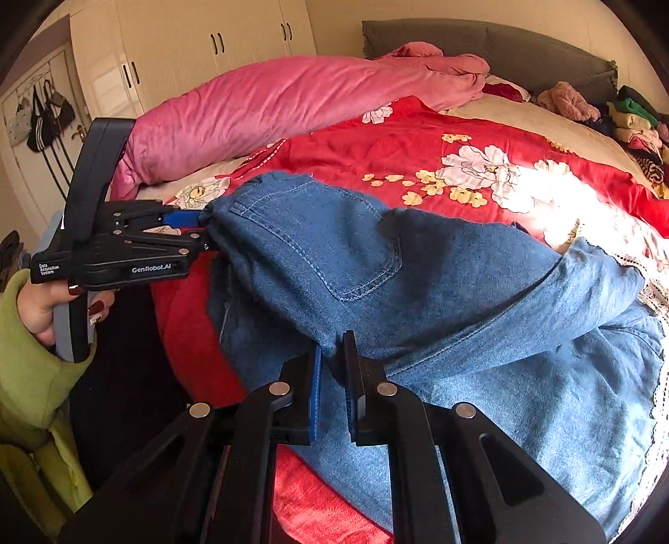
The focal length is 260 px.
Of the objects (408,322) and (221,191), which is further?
(221,191)

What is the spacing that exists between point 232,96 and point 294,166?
0.237m

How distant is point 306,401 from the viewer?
0.073m

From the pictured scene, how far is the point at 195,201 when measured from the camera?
35.2 centimetres

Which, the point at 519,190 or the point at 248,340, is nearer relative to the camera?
the point at 248,340

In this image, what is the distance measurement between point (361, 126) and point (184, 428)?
0.571m

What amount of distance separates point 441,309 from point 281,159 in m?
0.402

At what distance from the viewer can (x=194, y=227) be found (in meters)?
0.219

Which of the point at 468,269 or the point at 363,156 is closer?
the point at 468,269

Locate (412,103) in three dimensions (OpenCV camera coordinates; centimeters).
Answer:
(21.0, -44.4, 53.3)

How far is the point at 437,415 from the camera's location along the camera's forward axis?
67mm

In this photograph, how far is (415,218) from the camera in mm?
171

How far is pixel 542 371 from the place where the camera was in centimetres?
10.8

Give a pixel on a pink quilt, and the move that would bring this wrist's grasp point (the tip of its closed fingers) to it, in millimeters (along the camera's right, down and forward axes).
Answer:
(293, 96), offset (-84, -421, 324)

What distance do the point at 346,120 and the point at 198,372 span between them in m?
0.576

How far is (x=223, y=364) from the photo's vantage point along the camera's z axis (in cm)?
17.9

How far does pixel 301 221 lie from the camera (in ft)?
0.538

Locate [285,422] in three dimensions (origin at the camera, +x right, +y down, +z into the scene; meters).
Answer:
(-0.013, 0.043, 0.065)
